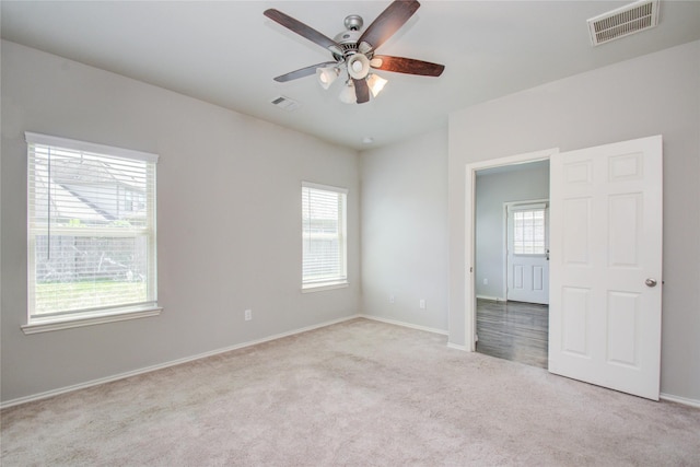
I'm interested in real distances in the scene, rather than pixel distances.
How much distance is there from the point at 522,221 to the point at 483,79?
4427 millimetres

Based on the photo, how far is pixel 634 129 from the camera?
8.96ft

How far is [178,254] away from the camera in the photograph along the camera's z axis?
3352 millimetres

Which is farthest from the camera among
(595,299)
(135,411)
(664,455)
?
(595,299)

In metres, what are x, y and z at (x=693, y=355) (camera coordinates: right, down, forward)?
(2.65, 0.94, 2.46)

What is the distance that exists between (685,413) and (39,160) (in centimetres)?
534

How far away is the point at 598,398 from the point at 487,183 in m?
5.21

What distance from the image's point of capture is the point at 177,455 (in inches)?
74.6

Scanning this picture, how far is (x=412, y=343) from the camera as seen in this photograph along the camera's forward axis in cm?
394

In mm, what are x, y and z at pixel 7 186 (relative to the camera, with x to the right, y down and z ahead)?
(-2647, -363, 2471)

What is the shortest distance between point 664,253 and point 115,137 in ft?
15.9

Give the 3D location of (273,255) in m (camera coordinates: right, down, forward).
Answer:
(-1.00, 0.29, 4.22)

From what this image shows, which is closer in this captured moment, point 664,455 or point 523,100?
point 664,455

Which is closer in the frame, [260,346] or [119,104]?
[119,104]

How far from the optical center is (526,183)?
648cm

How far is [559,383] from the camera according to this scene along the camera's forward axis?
9.30 feet

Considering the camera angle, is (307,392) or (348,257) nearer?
(307,392)

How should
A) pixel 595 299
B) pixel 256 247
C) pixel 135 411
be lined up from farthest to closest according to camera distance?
1. pixel 256 247
2. pixel 595 299
3. pixel 135 411

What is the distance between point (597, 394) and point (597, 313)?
2.16 feet

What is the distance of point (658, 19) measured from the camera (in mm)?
2219

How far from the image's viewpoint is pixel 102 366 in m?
2.85

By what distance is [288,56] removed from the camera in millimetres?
2672

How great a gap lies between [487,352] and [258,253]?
297 cm
